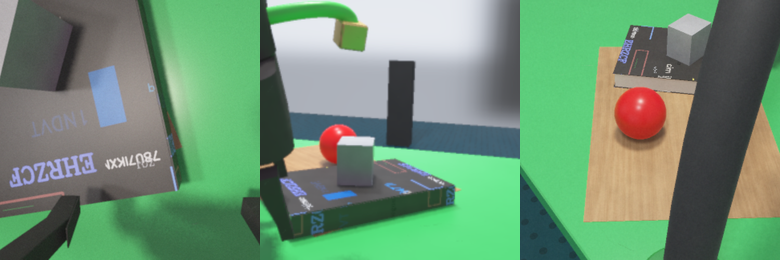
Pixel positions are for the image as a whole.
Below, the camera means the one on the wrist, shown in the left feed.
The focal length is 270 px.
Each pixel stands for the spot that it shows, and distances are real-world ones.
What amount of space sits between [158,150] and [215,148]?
0.043m

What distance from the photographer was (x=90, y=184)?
7.02 inches

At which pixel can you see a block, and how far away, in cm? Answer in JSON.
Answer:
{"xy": [15, 44], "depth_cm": 13.2}

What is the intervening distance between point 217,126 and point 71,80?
100mm

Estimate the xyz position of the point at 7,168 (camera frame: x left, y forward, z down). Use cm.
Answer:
(8.6, 19.4, 2.7)

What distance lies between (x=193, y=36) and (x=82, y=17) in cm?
7.3

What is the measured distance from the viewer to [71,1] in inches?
6.72

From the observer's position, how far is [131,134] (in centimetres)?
16.8

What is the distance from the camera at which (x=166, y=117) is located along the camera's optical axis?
0.179 meters

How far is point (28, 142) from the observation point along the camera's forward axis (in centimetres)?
18.8

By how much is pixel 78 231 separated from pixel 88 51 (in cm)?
13.7

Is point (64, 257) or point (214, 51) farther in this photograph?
point (64, 257)

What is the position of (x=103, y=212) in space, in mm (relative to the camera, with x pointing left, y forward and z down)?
(20, 206, 63)

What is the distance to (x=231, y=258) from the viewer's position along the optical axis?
7.25 inches

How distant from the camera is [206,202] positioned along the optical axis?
0.185 metres

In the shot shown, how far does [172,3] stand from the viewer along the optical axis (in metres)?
0.180

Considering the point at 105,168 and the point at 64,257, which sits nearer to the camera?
the point at 105,168

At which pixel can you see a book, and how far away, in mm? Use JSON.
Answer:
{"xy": [78, 122], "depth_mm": 177}
